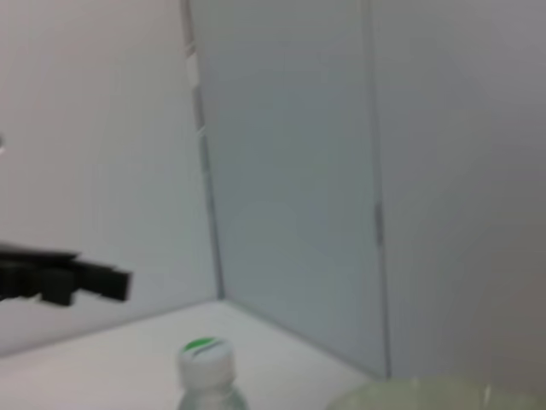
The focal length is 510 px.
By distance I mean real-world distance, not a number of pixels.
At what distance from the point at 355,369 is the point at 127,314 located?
1.278 feet

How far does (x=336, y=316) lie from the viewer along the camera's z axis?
649 millimetres

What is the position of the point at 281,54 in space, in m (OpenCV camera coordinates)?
(0.003, -0.187, 0.638)

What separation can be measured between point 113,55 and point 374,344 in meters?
0.554

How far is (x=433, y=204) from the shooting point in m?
0.488

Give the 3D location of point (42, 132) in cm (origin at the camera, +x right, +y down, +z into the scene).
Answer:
(-33.3, -10.3, 73.4)

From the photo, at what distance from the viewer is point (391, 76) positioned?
50.0cm

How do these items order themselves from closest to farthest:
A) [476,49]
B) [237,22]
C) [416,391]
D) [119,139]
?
[476,49]
[416,391]
[237,22]
[119,139]

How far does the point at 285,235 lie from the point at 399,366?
230 mm

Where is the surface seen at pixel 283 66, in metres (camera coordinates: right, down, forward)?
(0.006, -0.172, 0.637)

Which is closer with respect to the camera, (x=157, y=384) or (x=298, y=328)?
(x=157, y=384)

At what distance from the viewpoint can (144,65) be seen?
802 millimetres

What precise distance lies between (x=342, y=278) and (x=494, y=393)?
0.702 ft

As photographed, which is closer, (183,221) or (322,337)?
(322,337)

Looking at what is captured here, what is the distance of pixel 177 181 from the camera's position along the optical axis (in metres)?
0.848

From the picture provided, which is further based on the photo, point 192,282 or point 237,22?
point 192,282

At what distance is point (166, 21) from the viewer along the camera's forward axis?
81.6 cm

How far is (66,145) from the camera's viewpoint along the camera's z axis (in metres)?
0.752

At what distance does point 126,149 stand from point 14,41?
0.205 metres

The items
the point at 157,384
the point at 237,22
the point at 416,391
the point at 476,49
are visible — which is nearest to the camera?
the point at 476,49

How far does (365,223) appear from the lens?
570 mm

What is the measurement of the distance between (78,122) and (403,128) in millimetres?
488

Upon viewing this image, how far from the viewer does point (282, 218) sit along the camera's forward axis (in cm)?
70.5
